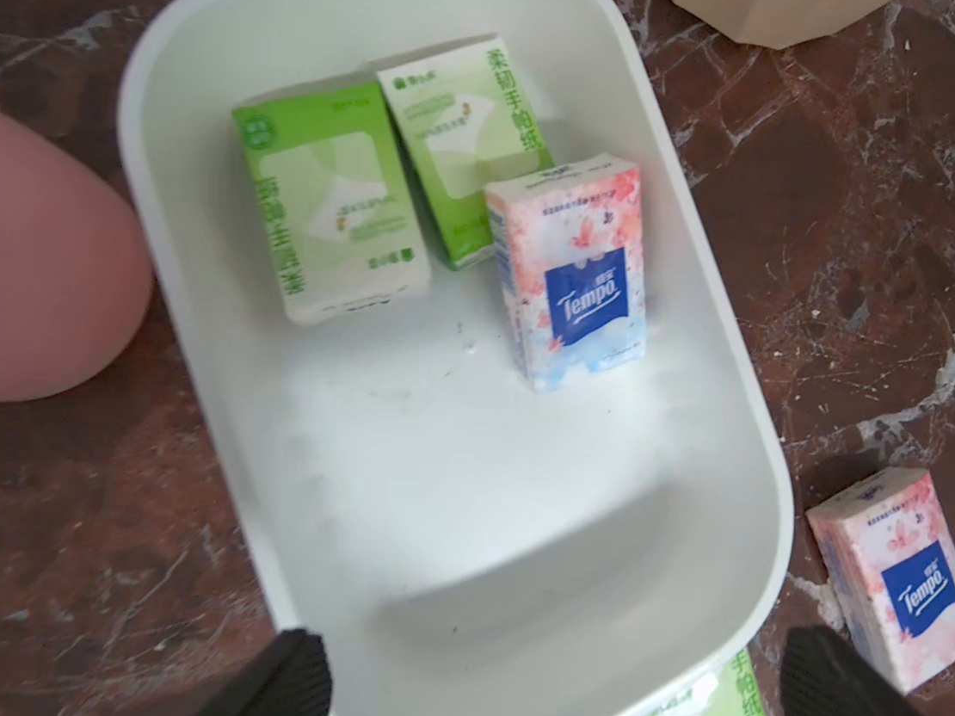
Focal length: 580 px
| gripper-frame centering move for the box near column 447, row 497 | 42 millimetres to the left / 74 millimetres down |
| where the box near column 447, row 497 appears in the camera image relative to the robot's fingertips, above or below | above |
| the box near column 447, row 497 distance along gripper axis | 117 millimetres |
